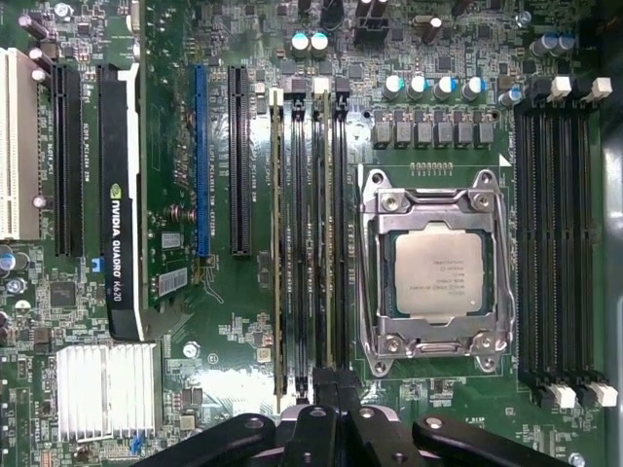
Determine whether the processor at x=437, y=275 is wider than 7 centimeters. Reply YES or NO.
NO.
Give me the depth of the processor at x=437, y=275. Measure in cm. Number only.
18.7
